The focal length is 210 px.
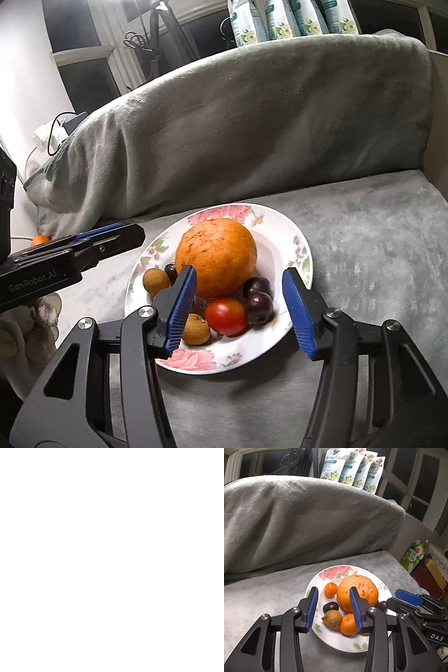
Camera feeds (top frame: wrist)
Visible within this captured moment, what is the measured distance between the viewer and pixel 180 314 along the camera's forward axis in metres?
0.085

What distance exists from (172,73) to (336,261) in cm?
27.4

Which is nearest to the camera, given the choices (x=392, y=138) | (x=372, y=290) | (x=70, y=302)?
(x=372, y=290)

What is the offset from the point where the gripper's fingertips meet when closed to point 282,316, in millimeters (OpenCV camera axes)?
(30, 32, 2)

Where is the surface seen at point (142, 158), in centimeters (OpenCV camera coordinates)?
(-11.1, -8.6, 26.2)

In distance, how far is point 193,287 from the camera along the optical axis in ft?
0.367

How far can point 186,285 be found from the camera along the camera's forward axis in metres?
0.101

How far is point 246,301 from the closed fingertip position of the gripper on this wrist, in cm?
2.7

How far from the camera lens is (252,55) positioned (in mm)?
170

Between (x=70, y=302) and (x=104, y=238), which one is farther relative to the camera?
(x=70, y=302)

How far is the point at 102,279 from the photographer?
0.882 feet

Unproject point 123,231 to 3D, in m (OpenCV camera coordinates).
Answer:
(-0.077, 0.006, 0.150)

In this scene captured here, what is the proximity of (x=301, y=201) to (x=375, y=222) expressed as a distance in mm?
94

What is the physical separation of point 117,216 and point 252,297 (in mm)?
315

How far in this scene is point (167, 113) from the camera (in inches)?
8.86

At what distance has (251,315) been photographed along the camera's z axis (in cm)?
13.7

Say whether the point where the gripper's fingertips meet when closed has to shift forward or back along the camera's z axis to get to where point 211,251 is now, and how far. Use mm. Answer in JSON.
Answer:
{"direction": "forward", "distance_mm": 23}

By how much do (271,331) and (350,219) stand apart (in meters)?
0.147

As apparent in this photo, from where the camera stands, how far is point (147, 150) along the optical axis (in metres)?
0.255

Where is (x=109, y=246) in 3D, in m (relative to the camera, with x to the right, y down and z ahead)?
(-0.082, 0.016, 0.136)

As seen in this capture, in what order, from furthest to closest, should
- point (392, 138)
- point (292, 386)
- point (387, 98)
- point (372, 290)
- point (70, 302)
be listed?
point (70, 302) → point (392, 138) → point (387, 98) → point (372, 290) → point (292, 386)

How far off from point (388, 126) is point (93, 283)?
1.508 feet

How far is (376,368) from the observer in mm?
50

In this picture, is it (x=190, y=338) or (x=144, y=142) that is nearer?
(x=190, y=338)

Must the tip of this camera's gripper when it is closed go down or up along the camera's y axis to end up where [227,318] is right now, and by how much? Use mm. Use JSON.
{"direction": "down", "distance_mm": 36}

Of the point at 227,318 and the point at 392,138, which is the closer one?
the point at 227,318

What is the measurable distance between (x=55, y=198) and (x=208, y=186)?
343 mm
